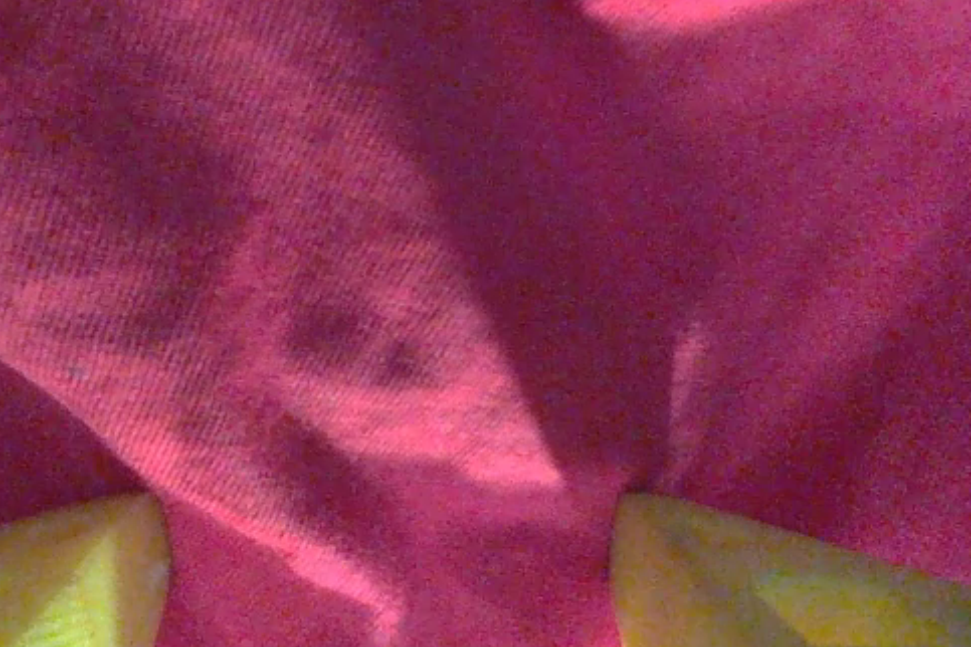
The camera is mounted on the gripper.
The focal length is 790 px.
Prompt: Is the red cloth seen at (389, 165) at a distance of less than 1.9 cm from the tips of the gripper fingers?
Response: No.

